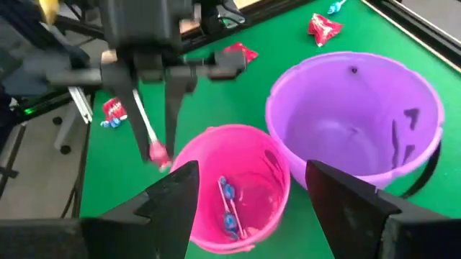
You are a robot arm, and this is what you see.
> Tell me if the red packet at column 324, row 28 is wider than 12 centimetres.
no
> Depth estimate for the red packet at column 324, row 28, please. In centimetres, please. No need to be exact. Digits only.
50
